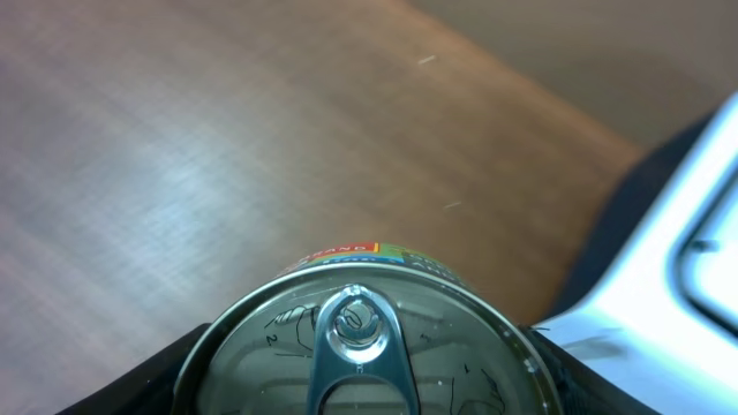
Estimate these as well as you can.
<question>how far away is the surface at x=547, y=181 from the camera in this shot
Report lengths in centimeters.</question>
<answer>20.4 cm</answer>
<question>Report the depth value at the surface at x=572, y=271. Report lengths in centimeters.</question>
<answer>18.6 cm</answer>
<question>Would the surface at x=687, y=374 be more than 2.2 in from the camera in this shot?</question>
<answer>yes</answer>
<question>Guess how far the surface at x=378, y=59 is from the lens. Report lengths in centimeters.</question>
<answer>22.6 cm</answer>
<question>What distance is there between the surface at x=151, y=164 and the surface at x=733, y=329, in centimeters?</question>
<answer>24.0 cm</answer>
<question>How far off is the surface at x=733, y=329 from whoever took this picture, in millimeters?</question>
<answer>114 mm</answer>
